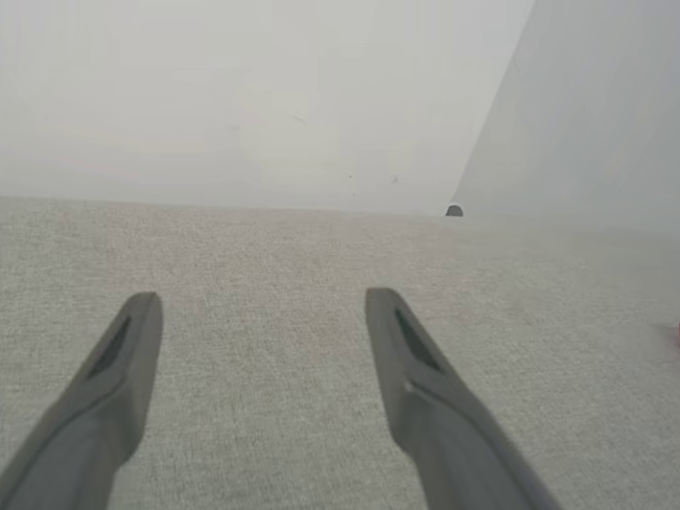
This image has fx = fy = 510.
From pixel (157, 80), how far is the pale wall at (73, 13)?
99 millimeters

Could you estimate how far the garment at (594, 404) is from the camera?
Not in frame

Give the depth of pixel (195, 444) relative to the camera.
193 millimeters

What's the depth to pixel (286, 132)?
589 millimeters

